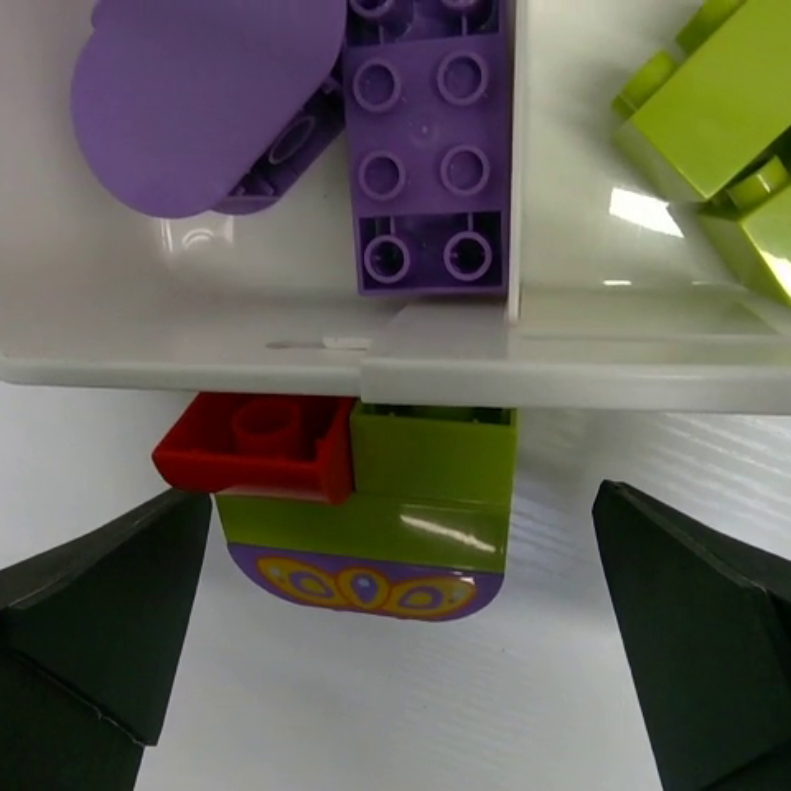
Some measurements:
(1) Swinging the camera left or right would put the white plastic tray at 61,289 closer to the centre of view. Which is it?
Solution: Left
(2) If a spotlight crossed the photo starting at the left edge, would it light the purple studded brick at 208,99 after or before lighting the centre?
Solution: Before
